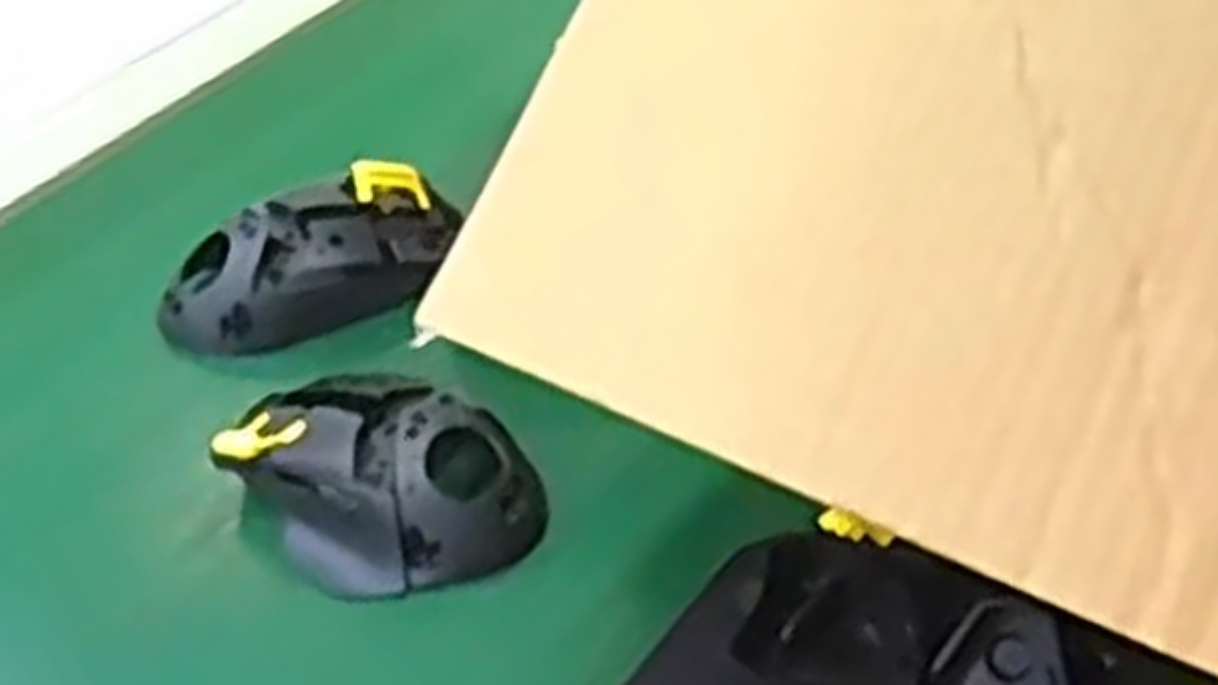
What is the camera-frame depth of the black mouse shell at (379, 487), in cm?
51.2
